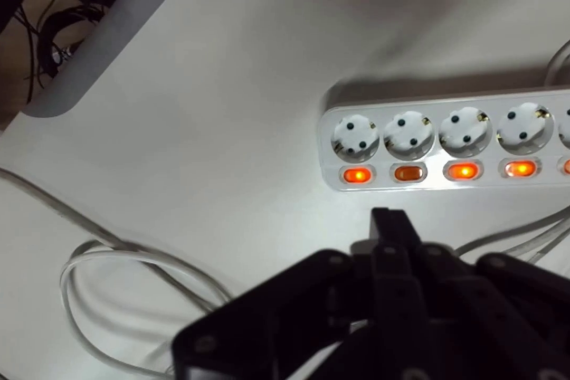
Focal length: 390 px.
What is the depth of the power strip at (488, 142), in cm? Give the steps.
Physical span ~ 7.1 cm
Endpoints: (486, 95), (491, 186)
Apparent span = sqrt((491 - 486)**2 + (186 - 95)**2) = 91 px
Distance = focal length * physical span / apparent span = 390 * 7.1 / 91 = 30.4 cm
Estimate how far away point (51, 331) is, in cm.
47.2
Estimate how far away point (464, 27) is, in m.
0.311
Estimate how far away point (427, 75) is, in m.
0.326
